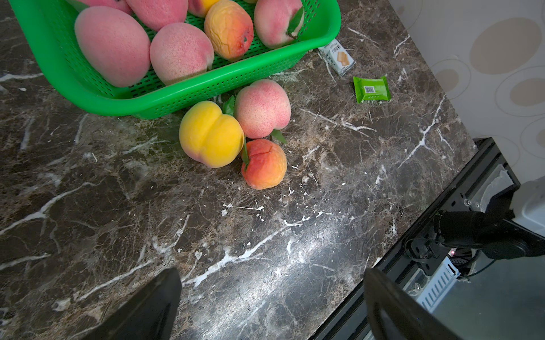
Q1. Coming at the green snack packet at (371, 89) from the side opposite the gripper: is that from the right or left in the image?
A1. Right

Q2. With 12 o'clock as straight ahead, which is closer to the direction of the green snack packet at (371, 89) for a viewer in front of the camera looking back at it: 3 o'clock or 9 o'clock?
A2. 9 o'clock

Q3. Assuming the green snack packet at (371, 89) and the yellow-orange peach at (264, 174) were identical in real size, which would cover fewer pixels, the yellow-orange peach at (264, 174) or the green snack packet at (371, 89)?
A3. The green snack packet

